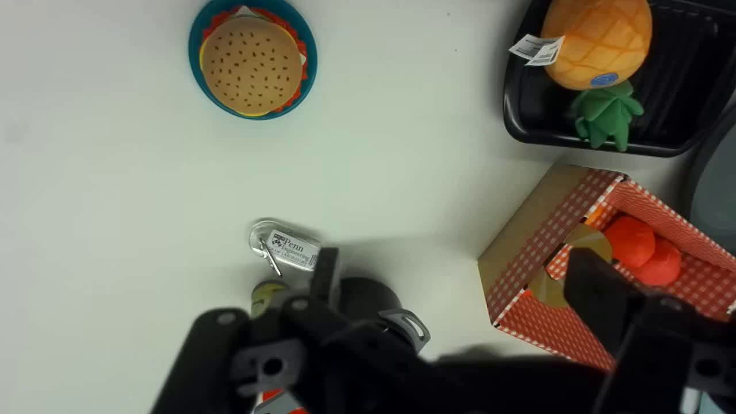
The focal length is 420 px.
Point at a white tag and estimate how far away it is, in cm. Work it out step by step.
Location: (537, 49)
Endpoints: (509, 49), (558, 51)
Apparent size = √((558 − 509)² + (51 − 49)²) = 49 px
Actual size ≈ 3.5 cm
Depth = focal length × actual size ÷ apparent size = 420 × 3.5 ÷ 49 = 30.0 cm
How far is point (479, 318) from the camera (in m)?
0.548
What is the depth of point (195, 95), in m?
0.352
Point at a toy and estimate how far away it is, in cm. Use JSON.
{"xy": [604, 26], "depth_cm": 30.1}
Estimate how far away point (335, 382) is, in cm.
9.6
